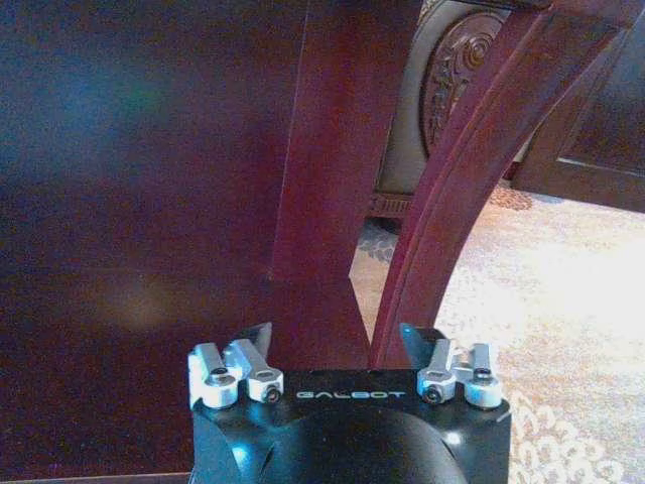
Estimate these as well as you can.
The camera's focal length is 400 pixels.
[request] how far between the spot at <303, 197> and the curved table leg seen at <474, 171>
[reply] About 0.424 metres.
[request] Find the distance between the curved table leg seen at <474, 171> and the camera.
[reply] About 0.373 metres.
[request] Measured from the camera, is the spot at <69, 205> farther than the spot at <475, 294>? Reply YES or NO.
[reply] NO.
